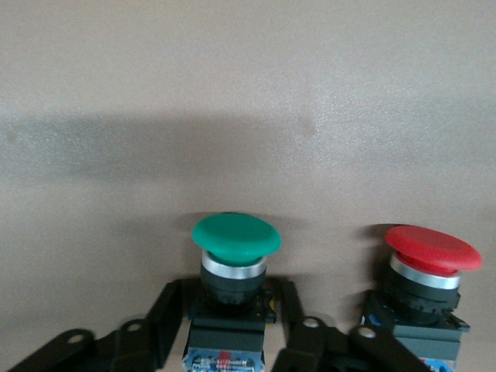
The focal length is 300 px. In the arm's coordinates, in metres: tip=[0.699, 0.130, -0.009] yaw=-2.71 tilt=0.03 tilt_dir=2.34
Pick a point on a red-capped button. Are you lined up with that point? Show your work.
Red-capped button: at (432, 252)
Going straight down, the gripper lands at: (230, 296)
Gap right in the picture ≈ 0.087 m
Gap up in the picture ≈ 0.037 m
Picture right, in the arm's axes = (cos(yaw), sin(yaw)) = (cos(-2.71), sin(-2.71)) = (-0.908, -0.418)
Picture up, in the arm's axes = (-sin(yaw), cos(yaw)) = (0.418, -0.908)
Move = gap right · picture right + gap up · picture up = 0.087 · (-0.908, -0.418) + 0.037 · (0.418, -0.908) = (-0.064, -0.070) m
New position = tip + move = (0.699, 0.130) + (-0.064, -0.070) = (0.635, 0.060) m
Distance to move = √((-0.064)² + (-0.070)²) = 0.095 m
Lined up (within 0.02 m)? 0.095 ≥ 0.02, so no
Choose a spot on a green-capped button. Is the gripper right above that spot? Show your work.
Green-capped button: at (238, 238)
Going straight down, the gripper lands at: (230, 296)
Gap right in the picture ≈ 0.006 m
Gap up in the picture ≈ 0.044 m
Picture right, in the arm's axes = (cos(yaw), sin(yaw)) = (cos(-2.71), sin(-2.71)) = (-0.908, -0.418)
Picture up, in the arm's axes = (-sin(yaw), cos(yaw)) = (0.418, -0.908)
Move = gap right · picture right + gap up · picture up = 0.006 · (-0.908, -0.418) + 0.044 · (0.418, -0.908) = (0.013, -0.042) m
New position = tip + move = (0.699, 0.130) + (0.013, -0.042) = (0.712, 0.088) m
Distance to move = √(0.013² + (-0.042)²) = 0.044 m
Lined up (within 0.02 m)? 0.044 ≥ 0.02, so no
